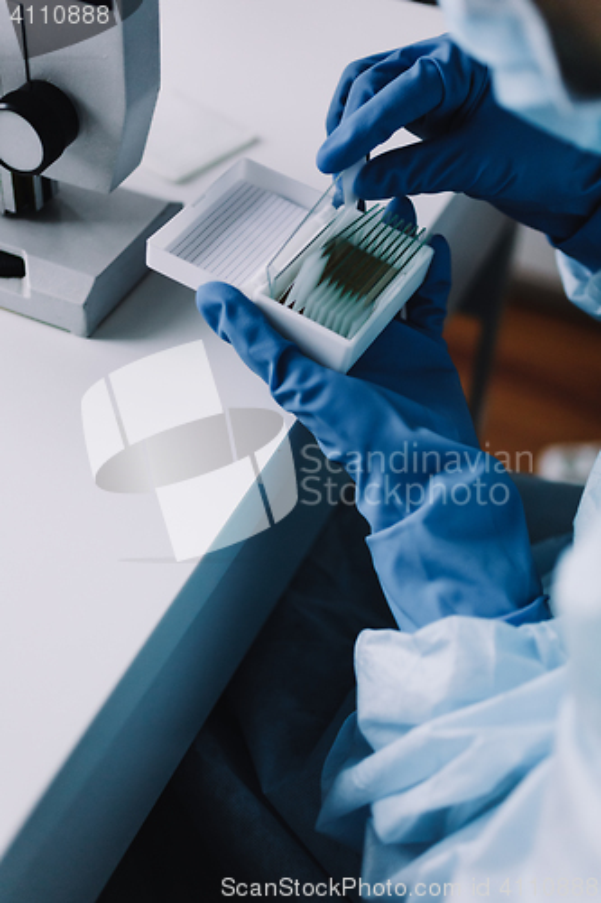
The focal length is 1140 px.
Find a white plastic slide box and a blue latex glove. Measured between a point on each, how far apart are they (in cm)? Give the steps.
White plastic slide box: at (255, 242), depth: about 61.6 cm
Blue latex glove: at (432, 466), depth: about 59.7 cm
Difference across the image: about 15.3 cm
Depth difference = 61.6 - 59.7 = 1.9 cm
Total distance = sqrt(difference across the image^2 + depth difference^2) = sqrt(15.3^2 + 1.9^2) = 15.4 cm
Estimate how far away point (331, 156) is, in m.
0.58
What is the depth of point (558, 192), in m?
0.68
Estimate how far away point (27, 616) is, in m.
0.53
